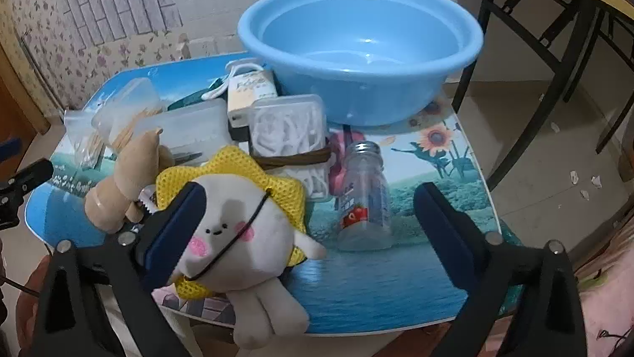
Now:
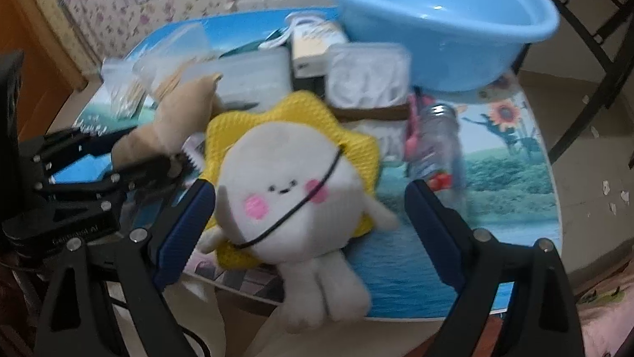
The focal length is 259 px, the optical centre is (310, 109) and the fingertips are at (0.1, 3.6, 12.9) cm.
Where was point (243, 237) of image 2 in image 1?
[191, 272]
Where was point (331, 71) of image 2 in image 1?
[255, 125]
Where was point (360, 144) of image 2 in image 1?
[284, 188]
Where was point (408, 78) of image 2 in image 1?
[323, 125]
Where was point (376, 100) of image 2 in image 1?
[297, 147]
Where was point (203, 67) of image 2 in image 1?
[152, 120]
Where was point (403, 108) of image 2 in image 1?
[322, 152]
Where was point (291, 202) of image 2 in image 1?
[225, 241]
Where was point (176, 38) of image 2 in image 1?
[128, 92]
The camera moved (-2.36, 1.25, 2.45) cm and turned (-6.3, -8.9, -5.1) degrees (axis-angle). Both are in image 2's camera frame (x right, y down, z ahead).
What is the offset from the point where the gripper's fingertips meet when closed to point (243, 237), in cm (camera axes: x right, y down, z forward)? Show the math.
Match in image 1: (191, 272)
Lens distortion: too large to triangulate
Depth by eye ≈ 11.0 cm
Right of the camera ≈ -3.2 cm
Down from the camera ≈ 6.1 cm
Offset = (right, down, depth) - fingertips = (-3.2, 6.1, 11.0) - (0.1, 3.6, 12.9) = (-3.3, 2.5, -1.9) cm
Between the fingers? no
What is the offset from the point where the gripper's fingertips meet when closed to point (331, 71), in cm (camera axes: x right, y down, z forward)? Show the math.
Match in image 1: (255, 125)
Lens distortion: small
Corrected for the turn = (255, 125) rotated by (6.3, 8.9, 5.1) degrees = (296, 93)
Disparity in x = 296 - 331 = -35 px
Pixels from centre = 296 - 310 = -14 px
Depth = (focal length × move right - pixels from centre × move ahead) / disparity = (259 × (-2.36) - (-14) × 2.45) / (-35) = (-611.24 - (-34.3)) / (-35) = -576.94 / (-35) = 16.5 cm
Right of the camera = (x - centre x) × depth / focal length = (331 - 310) × 16.5 / 259 = 1.3 cm
Down from the camera = (y - centre y) × depth / focal length = (71 - 109) × 16.5 / 259 = -2.4 cm
Offset = (right, down, depth) - fingertips = (1.3, -2.4, 16.5) - (0.1, 3.6, 12.9) = (1.2, -6.0, 3.6) cm
Between the fingers? no
